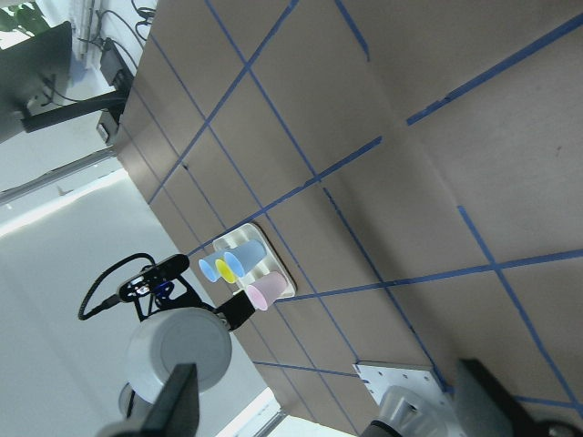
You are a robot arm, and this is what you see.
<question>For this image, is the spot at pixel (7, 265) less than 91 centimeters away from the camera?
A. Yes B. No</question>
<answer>B</answer>
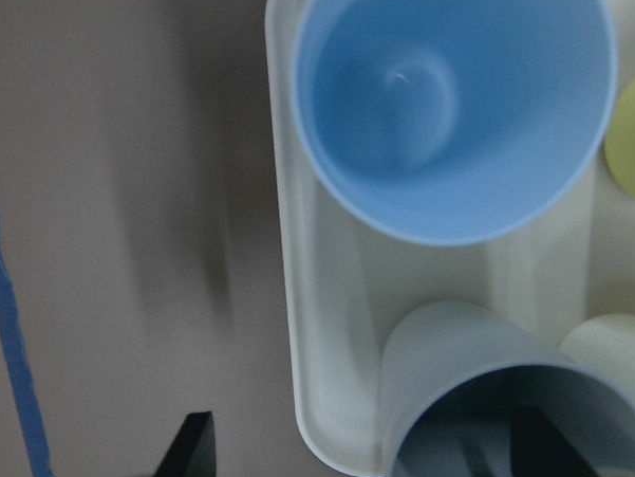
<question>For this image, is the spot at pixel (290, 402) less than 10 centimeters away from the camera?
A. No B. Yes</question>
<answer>A</answer>
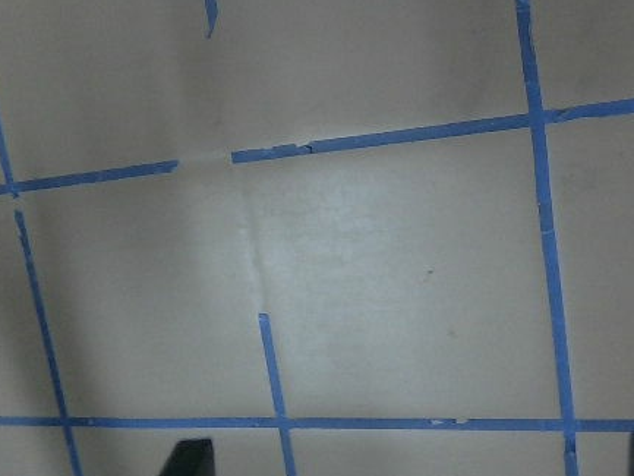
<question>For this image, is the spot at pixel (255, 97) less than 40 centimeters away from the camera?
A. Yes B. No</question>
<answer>B</answer>
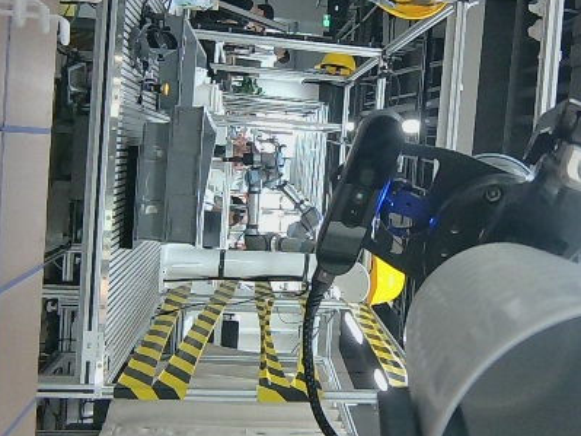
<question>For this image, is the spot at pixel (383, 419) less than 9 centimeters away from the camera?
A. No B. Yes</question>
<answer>A</answer>
